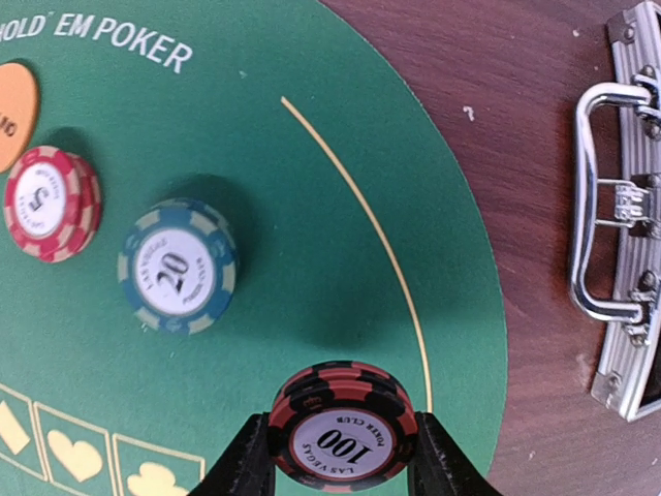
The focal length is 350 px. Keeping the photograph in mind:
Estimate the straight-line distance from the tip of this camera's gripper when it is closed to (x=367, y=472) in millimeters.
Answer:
15

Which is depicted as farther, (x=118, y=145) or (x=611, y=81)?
(x=611, y=81)

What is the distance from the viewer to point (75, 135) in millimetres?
103

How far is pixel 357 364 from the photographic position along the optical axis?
3.50 inches

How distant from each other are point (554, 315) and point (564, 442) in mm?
88

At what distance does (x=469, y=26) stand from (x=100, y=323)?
18.9 centimetres

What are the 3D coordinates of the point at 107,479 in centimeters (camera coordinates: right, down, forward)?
(-11.0, 11.3, 11.8)

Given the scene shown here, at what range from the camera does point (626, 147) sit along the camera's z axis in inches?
4.90

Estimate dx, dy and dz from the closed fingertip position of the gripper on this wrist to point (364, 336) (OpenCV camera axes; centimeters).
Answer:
(0.9, -2.2, 3.1)

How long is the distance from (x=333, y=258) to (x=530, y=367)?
105mm

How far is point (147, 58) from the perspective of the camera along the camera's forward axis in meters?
0.103

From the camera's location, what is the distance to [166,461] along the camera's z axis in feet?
0.394

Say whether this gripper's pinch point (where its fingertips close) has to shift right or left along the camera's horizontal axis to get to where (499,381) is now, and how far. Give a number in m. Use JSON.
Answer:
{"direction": "right", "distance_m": 0.070}

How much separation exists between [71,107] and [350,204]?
4.51 inches

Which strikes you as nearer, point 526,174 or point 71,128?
point 71,128

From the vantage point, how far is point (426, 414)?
0.085m

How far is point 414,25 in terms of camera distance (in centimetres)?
11.6

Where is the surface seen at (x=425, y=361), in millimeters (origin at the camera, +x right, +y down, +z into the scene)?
(34, 45, 127)

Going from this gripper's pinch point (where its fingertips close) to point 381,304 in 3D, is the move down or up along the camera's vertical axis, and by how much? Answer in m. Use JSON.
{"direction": "up", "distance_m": 0.034}

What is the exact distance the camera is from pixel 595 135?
0.420ft

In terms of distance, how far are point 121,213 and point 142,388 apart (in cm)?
6.8

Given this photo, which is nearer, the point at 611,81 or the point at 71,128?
the point at 71,128

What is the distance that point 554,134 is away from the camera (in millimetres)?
127

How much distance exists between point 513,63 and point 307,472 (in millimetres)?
167

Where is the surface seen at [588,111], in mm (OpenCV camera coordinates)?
(110, -59, 118)
